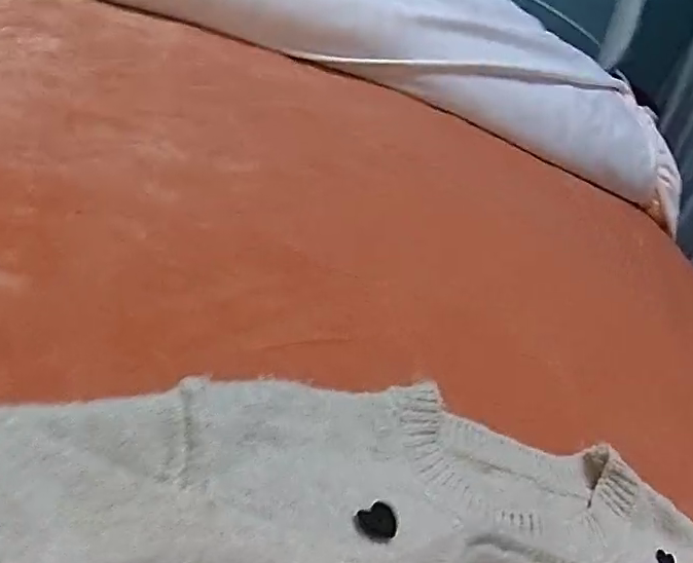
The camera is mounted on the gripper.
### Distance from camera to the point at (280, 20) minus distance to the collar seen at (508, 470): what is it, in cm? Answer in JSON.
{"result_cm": 57.2}

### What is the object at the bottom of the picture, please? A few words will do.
A cream knitted sweater

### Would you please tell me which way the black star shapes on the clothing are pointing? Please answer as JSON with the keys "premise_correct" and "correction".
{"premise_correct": false, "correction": "The black shapes on the clothing are hearts, not stars."}

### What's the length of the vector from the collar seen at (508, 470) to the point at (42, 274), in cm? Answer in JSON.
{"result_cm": 24.7}

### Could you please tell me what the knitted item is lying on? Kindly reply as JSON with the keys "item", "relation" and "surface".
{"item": "knitted sweater", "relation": "on", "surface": "orange fabric cover"}

